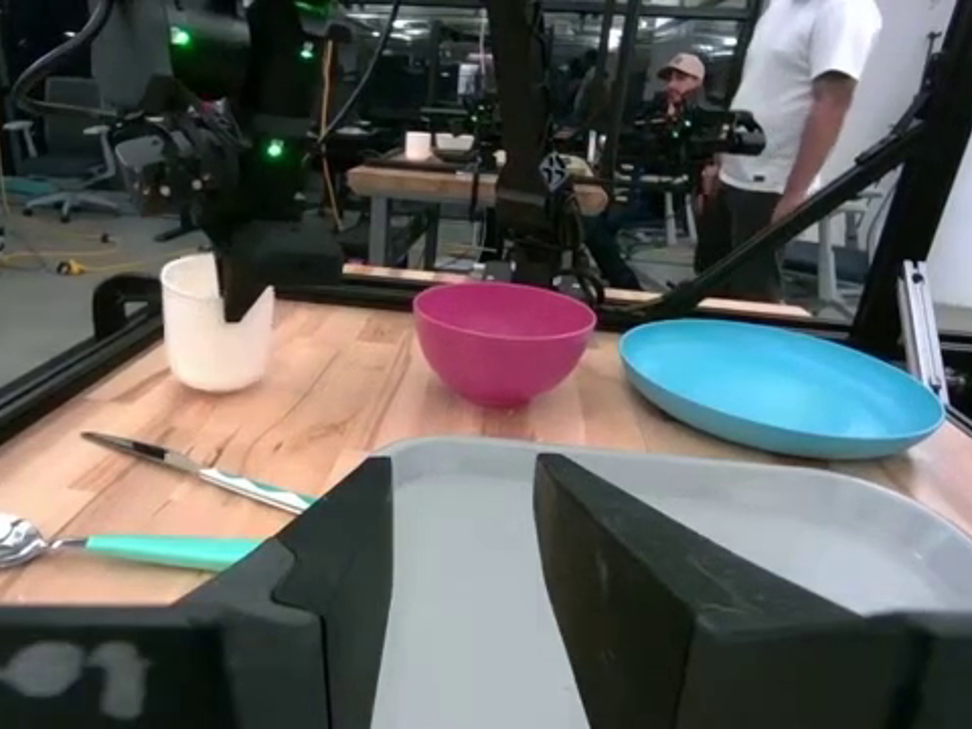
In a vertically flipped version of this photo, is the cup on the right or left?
left
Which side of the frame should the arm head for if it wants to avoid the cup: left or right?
right
